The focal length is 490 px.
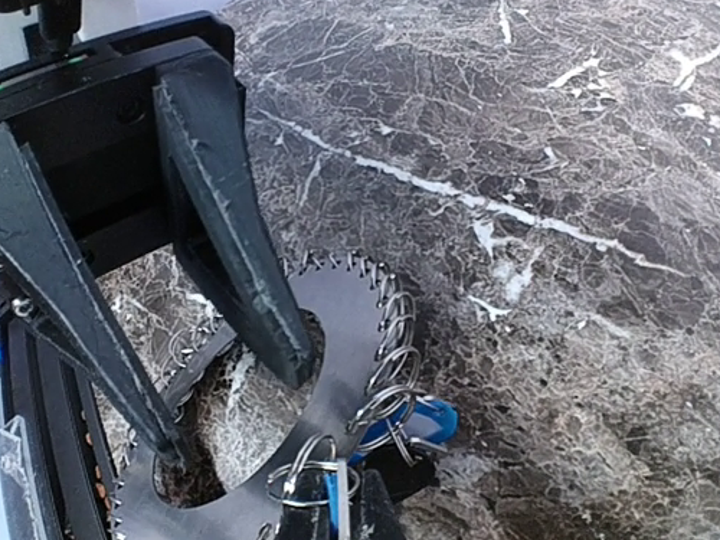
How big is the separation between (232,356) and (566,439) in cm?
14.6

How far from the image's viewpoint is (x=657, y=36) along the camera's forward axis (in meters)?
0.238

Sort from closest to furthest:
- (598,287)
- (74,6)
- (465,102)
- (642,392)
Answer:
1. (74,6)
2. (642,392)
3. (598,287)
4. (465,102)

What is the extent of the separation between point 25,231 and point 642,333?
0.624ft

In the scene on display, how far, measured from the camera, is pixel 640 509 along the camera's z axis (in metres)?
0.130

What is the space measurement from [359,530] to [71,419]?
22.6cm

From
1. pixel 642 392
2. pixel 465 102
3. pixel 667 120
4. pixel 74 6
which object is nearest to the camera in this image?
pixel 74 6

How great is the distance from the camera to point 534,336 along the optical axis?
0.176 metres

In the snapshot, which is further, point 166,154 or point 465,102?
point 465,102

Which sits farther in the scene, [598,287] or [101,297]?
[598,287]

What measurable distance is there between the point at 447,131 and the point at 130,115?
0.179 m

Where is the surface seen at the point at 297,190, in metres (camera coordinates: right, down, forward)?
(-0.034, -0.043, 0.267)

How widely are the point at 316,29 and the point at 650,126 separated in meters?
0.277

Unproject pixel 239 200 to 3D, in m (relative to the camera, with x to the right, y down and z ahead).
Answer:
(-0.026, -0.015, 0.103)

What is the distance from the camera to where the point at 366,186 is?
250mm

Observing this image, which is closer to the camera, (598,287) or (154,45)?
(154,45)

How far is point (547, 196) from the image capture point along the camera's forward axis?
20.8cm

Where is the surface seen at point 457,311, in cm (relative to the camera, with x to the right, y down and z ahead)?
(3.9, 1.7, 19.4)

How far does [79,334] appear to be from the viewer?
0.268 feet

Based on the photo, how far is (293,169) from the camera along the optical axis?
278 millimetres

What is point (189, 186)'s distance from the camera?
107 mm

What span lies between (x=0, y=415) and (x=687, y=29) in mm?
493

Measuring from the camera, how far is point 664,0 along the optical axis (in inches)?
9.96
